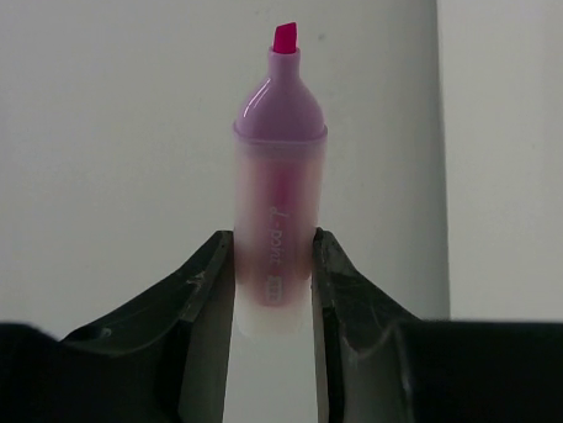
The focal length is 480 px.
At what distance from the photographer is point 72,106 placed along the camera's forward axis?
58.0cm

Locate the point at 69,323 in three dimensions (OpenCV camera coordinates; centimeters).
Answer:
(-27.0, 14.2, 62.4)

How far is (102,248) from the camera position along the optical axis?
2.017 feet

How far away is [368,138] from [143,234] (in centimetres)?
32.2

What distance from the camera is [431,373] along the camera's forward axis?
0.109 ft

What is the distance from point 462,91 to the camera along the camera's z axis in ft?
1.67

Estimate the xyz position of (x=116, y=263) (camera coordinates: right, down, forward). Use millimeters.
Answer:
(-210, 65, 620)

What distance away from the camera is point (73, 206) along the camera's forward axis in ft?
1.97

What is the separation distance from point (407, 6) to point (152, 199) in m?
0.42

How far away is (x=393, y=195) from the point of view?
2.175ft

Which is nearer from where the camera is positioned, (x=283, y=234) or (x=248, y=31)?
(x=283, y=234)

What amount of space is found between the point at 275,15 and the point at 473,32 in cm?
25.1

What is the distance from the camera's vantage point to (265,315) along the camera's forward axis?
0.14 m

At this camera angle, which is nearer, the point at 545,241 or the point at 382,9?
the point at 545,241

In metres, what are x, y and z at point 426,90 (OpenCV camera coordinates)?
(0.198, -0.164, 0.643)

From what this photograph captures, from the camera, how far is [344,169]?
2.134 ft

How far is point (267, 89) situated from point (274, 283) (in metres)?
0.05

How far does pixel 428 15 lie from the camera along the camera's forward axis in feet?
2.05

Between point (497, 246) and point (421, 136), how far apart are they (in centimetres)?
23.4

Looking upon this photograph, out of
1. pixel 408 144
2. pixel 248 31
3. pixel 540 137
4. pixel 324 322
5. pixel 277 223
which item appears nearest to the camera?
pixel 324 322

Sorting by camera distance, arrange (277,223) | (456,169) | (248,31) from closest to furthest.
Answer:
(277,223) → (456,169) → (248,31)

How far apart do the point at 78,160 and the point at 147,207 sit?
10.0cm
